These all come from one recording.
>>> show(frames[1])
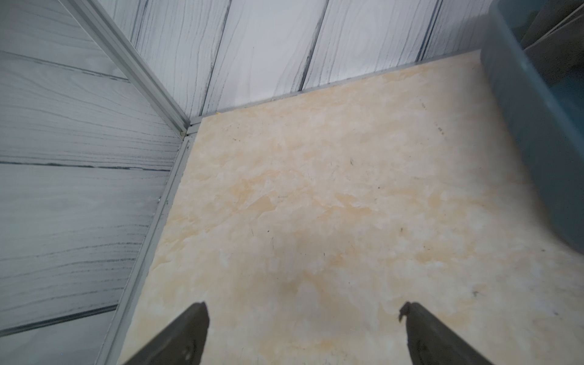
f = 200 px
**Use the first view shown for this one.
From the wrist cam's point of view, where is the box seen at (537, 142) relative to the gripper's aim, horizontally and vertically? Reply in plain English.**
Jog 22.1 centimetres right and 4.3 centimetres up.

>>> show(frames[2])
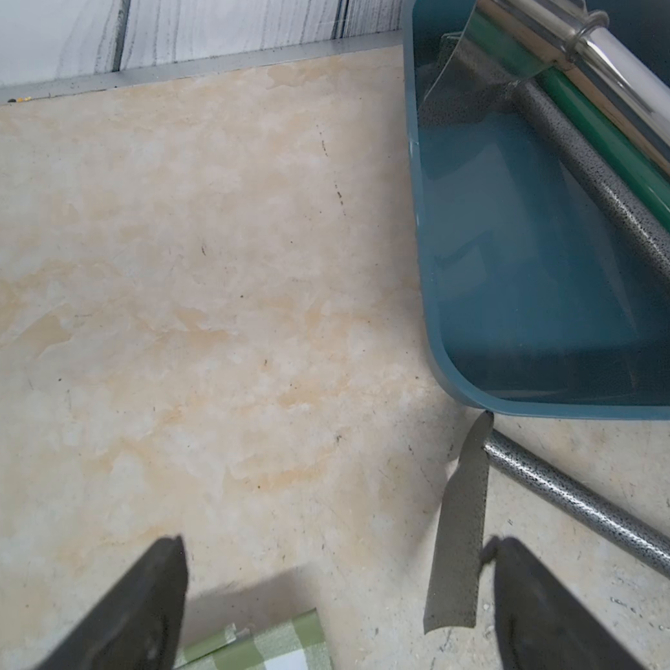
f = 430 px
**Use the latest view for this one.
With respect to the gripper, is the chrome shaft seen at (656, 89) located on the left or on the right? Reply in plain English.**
From what I can see, right.

